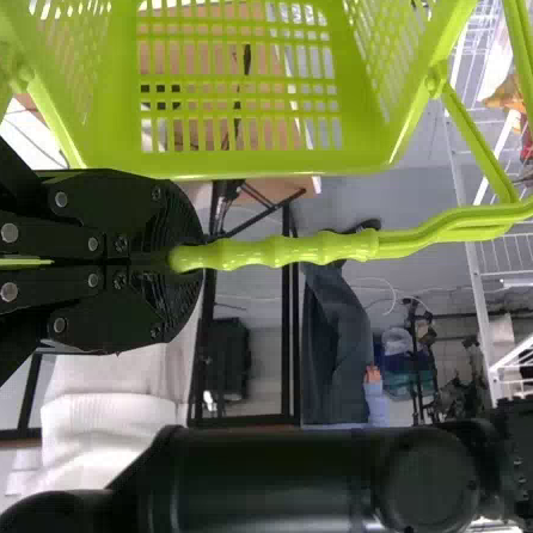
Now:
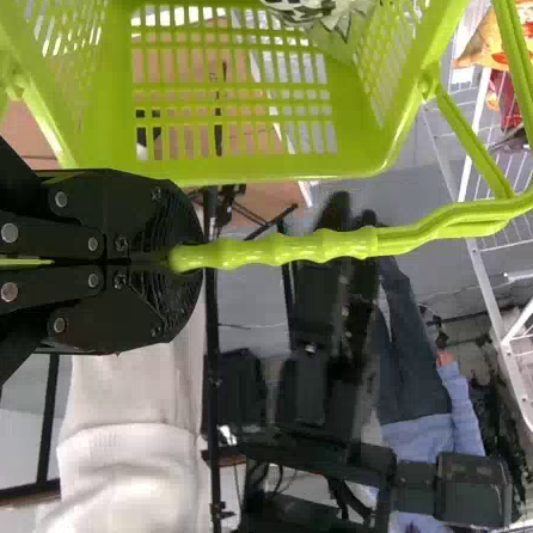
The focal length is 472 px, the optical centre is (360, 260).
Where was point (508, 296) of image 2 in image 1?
[501, 301]
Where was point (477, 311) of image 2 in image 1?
[469, 311]
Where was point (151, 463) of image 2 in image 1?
[133, 433]
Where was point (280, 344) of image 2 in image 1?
[271, 318]
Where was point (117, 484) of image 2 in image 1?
[96, 450]
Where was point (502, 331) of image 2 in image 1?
[491, 357]
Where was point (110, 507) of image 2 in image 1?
[89, 472]
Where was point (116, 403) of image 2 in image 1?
[105, 371]
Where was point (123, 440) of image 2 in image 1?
[109, 408]
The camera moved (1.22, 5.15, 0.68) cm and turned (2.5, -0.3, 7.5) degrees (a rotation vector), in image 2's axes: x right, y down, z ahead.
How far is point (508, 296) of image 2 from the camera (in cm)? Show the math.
Match in image 1: (501, 301)
Lens distortion: small
With the camera's turn undone = (501, 301) rotated by (-2.5, 0.3, -7.5) degrees = (510, 303)
Shift in y = 303 − 296 = 7 px, too small to triangulate
Depth by eye ≈ 355.7 cm
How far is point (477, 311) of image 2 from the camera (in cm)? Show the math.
Match in image 1: (469, 311)
Lens distortion: small
With the camera's turn undone = (469, 311) rotated by (-2.5, 0.3, -7.5) degrees = (479, 317)
Shift in y = 317 − 311 = 6 px, too small to triangulate
Depth by eye ≈ 387.1 cm
